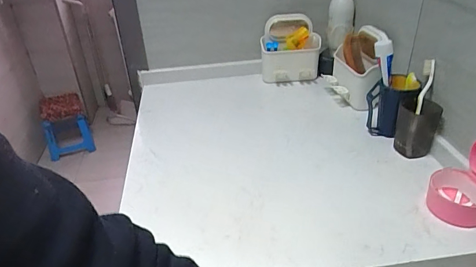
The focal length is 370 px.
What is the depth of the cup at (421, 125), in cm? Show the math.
Edges: (425, 98), (409, 158)
Actual size ≈ 11.9 cm
Size in the image = √((425 - 409)² + (158 - 98)²) = 62 px
Distance = focal length · actual size / size in the image = 370 · 11.9 / 62 = 71.0 cm
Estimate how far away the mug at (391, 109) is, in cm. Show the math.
Edges: (406, 75), (371, 135)
Actual size ≈ 14.2 cm
Size in the image = √((406 - 371)² + (135 - 75)²) = 69 px
Distance = focal length · actual size / size in the image = 370 · 14.2 / 69 = 76.1 cm
